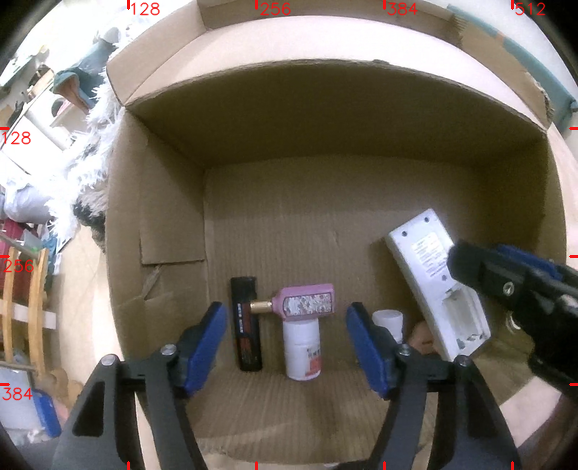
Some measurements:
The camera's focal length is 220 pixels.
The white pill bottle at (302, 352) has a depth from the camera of 15cm.
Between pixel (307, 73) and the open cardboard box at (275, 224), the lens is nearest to pixel (307, 73).
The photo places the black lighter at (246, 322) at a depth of 16cm.
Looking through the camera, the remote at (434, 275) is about 13cm away.
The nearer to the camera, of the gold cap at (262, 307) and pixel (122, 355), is pixel (122, 355).
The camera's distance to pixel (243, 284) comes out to 16cm.
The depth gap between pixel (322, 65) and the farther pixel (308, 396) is 6cm.
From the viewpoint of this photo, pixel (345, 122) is 12cm away.
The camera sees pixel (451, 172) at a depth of 16cm.
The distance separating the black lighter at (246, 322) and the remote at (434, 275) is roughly 14cm.
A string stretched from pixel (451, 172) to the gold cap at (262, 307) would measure 21cm.
